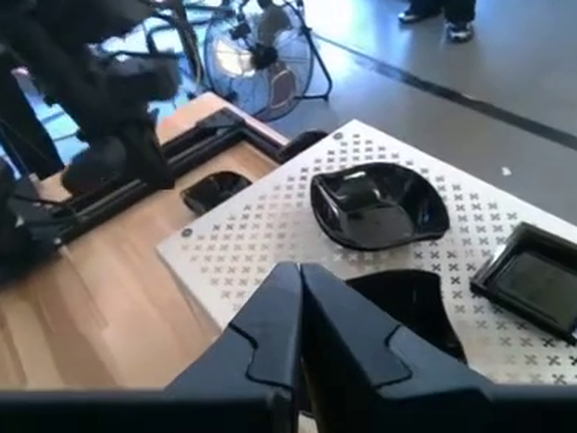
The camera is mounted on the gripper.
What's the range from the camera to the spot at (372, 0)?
Close to 10.5 ft.
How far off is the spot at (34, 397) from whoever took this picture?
It's 0.1 ft away.
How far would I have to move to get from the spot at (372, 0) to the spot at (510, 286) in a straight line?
About 10.7 ft, straight-line.
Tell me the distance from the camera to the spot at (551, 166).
6.1 ft from the camera.
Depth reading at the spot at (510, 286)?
I'd estimate 1.0 ft.
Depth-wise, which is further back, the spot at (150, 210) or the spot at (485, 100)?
I'd go with the spot at (485, 100).
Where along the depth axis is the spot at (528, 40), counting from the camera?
I'd estimate 8.2 ft.
